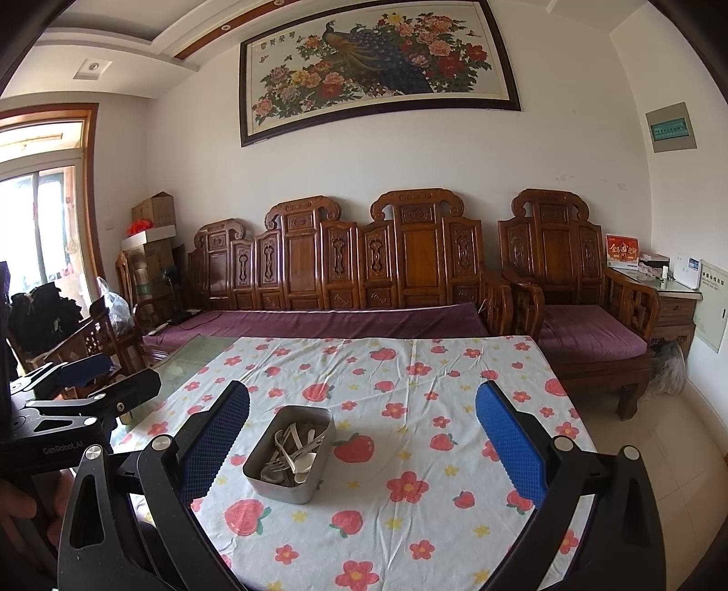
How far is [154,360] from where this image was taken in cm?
148.3

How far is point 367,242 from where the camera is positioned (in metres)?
1.567

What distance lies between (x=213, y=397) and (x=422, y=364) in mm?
606

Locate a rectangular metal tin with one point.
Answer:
(262, 478)

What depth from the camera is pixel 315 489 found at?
1.312 ft

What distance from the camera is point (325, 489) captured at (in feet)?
1.341

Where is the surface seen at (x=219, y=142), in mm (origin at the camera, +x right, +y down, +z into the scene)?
(-1057, -1223, 1623)

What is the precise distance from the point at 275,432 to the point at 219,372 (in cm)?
41.9

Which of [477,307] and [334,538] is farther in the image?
[477,307]

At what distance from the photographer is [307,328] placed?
4.555 feet

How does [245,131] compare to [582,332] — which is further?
[245,131]

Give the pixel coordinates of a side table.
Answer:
(669, 296)

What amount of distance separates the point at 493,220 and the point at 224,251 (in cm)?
178.7

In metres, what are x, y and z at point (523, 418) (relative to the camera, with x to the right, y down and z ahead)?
(0.058, 0.040, 0.084)

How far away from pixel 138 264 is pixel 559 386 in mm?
2513

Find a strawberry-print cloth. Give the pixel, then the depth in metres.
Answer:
(410, 387), 0.679 metres

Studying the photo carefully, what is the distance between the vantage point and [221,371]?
2.710 ft

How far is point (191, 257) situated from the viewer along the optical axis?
6.270 ft

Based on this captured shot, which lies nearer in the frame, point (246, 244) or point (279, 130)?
point (279, 130)

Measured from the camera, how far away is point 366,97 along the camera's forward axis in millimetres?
1326
